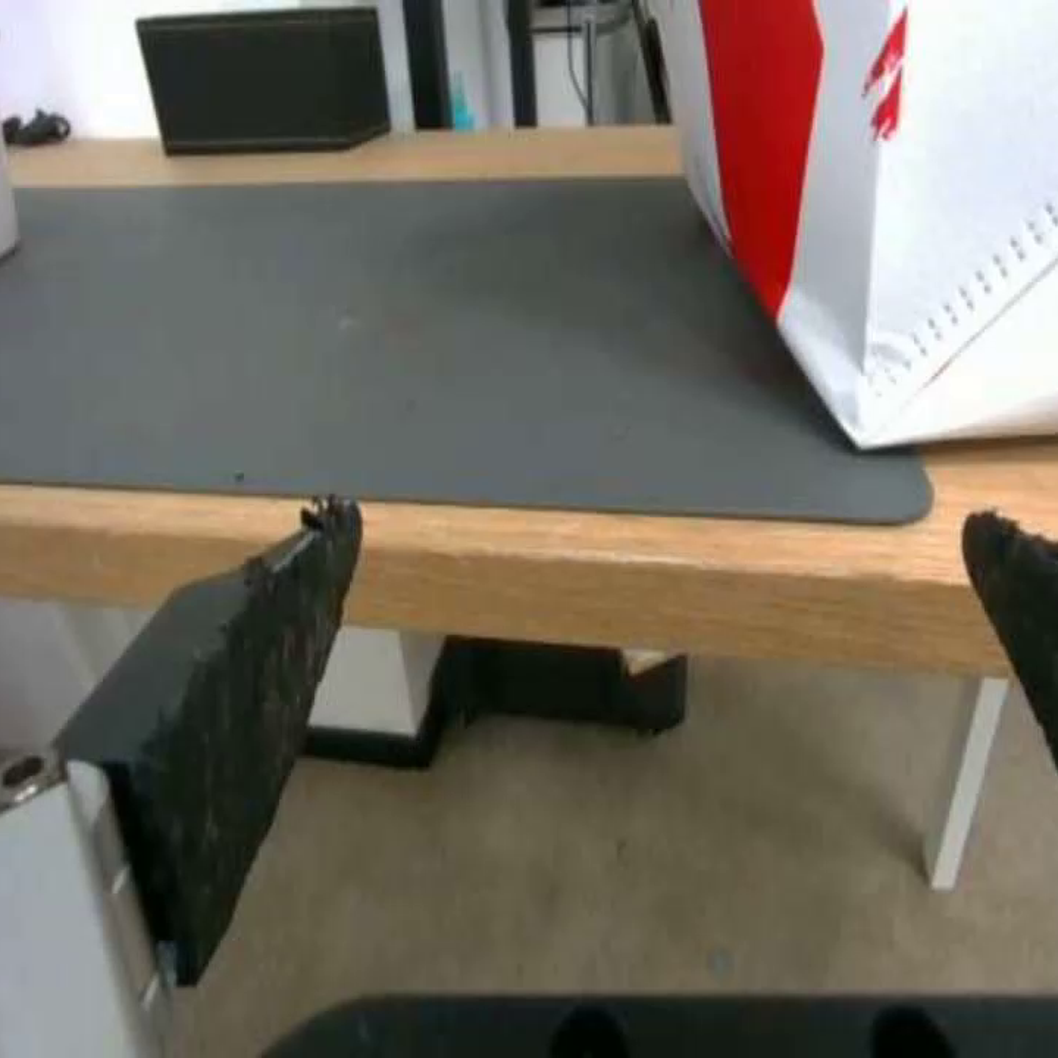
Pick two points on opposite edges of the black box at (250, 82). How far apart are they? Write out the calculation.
Real span ≈ 23.1 cm
Edge pixels: (152, 88), (384, 75)
Apparent span = sqrt((384 - 152)^2 + (88 - 75)^2) = 232 px
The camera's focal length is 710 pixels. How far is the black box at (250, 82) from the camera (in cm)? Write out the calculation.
Depth = focal length * real span / apparent span = 710 * 23.1 / 232 = 70.7 cm
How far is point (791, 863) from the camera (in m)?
1.066
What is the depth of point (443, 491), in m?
0.221
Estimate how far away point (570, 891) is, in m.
1.047
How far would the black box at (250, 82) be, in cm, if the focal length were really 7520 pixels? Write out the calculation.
Depth = focal length * real span / apparent span = 7520 * 23.1 / 232 = 748.8 cm
